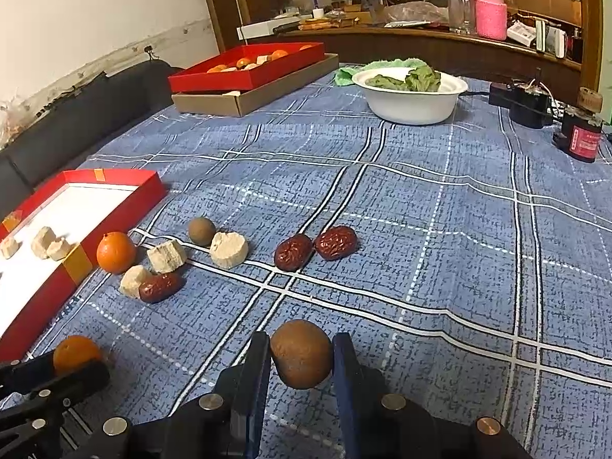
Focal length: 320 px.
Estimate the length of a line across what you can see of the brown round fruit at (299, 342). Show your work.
Actual size ≈ 2.7 cm
Endpoints: (292, 319), (313, 386)
Size in pixels = sqrt((313 - 292)^2 + (386 - 319)^2) = 70 px
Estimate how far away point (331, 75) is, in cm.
56.0
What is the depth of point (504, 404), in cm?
12.0
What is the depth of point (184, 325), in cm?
18.8
